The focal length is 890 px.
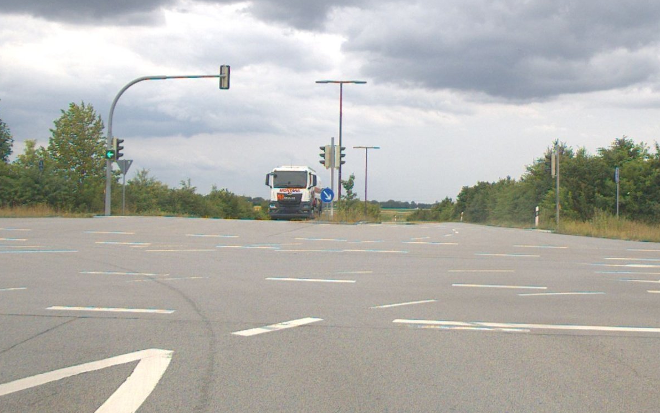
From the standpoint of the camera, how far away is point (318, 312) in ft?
35.2

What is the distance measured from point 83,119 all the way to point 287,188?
12.0 m

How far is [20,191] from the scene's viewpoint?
141 feet

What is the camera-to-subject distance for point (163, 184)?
56338mm

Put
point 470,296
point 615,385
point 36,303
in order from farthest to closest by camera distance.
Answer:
point 470,296 → point 36,303 → point 615,385

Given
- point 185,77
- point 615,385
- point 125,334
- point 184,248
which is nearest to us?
point 615,385

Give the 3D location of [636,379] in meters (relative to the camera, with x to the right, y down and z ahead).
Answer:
(2.53, 1.36, 7.24)

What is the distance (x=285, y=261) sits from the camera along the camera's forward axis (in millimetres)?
17298

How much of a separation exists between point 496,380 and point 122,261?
1073 centimetres

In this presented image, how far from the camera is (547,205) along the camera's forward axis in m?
44.8

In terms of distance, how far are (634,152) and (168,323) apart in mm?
39858

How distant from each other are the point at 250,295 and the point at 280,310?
1440mm

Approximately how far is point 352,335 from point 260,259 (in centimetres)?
866

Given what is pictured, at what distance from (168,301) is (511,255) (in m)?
10.3

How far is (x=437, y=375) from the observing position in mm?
7402

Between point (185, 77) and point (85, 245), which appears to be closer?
point (85, 245)

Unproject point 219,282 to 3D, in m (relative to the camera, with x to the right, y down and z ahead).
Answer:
(-1.64, 1.08, 13.63)

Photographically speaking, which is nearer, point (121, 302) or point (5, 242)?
point (121, 302)

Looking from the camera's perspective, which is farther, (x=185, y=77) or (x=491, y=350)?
(x=185, y=77)

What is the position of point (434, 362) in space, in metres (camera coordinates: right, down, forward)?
(0.92, 1.30, 7.80)

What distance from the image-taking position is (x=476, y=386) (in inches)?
275

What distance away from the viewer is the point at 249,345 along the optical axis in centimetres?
856

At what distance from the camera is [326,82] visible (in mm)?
44972
